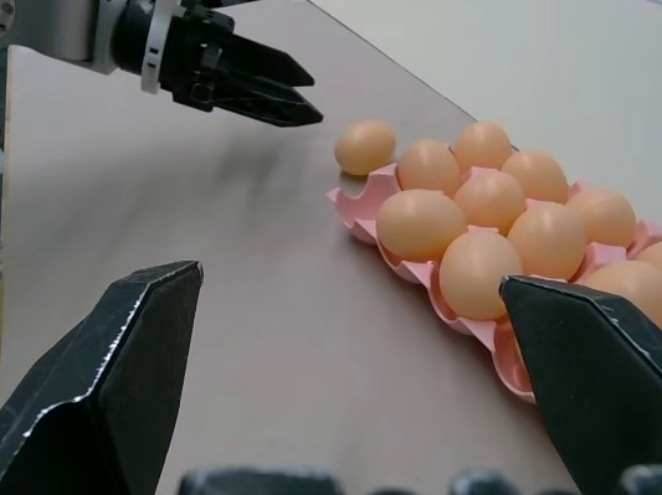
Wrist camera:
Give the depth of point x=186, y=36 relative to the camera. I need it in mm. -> Around 306 mm.
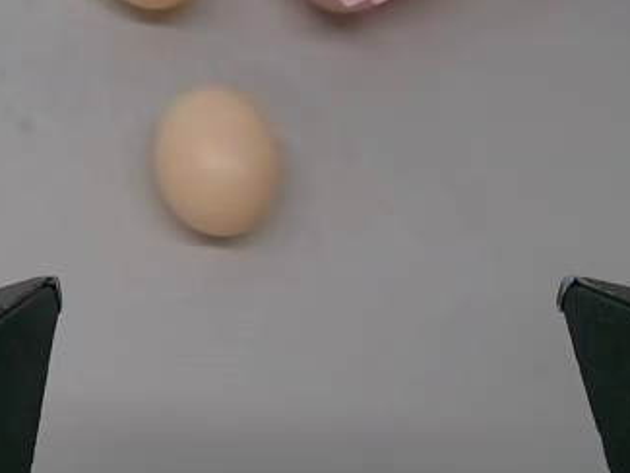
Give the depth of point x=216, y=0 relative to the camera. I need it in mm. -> Around 284 mm.
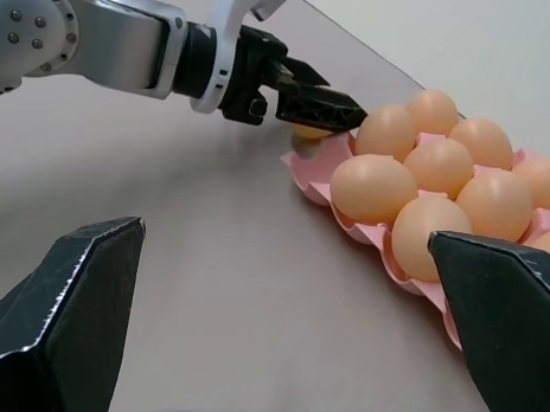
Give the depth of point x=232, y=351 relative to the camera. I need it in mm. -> Around 239 mm.
